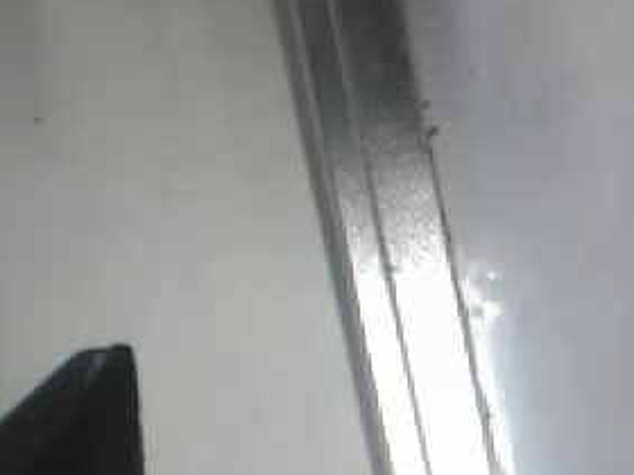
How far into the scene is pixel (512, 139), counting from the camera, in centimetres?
17.7 cm.

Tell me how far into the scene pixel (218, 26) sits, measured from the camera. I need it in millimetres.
171 mm.

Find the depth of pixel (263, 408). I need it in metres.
0.188 m.

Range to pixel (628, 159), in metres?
0.180 m.

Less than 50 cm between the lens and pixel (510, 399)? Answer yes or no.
Yes.

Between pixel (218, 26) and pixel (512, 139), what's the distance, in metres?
0.050 m.

